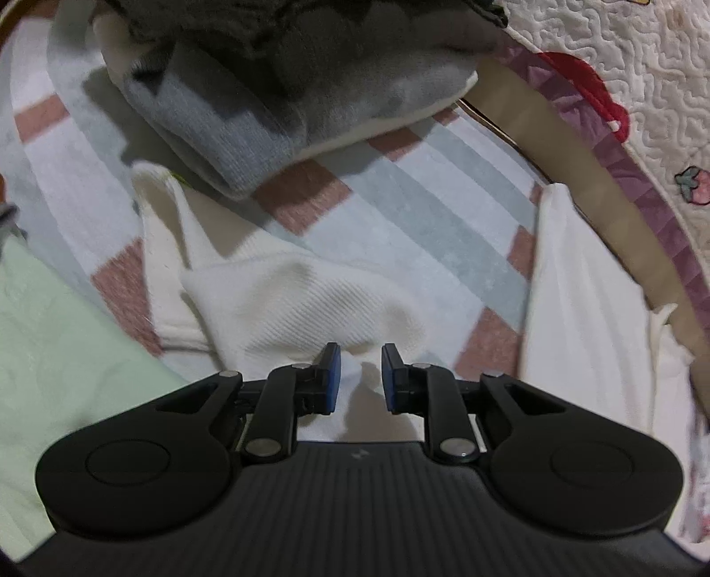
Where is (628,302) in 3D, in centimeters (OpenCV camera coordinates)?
(38.5, 3.9, 35.4)

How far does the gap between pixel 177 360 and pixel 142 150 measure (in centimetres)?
16.5

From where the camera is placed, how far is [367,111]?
0.632ft

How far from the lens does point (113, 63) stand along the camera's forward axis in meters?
0.18

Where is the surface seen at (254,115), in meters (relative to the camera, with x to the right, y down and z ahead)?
(-0.049, -0.076, 0.140)

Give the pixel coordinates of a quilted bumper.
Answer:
[621,89]

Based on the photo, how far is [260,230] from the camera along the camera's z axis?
7.79 inches

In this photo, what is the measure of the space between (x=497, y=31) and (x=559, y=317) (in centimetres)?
30.5

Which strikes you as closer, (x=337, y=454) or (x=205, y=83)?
(x=337, y=454)

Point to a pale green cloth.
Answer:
[58,337]

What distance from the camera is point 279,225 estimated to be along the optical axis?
0.21 meters

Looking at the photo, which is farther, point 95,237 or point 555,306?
point 555,306

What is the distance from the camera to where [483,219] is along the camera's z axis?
1.001 feet

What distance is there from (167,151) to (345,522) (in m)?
0.26

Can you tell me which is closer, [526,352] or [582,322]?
[526,352]

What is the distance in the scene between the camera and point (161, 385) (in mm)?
124

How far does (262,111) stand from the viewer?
0.14 meters

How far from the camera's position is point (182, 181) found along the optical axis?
16.9 cm

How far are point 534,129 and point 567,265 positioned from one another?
0.755ft
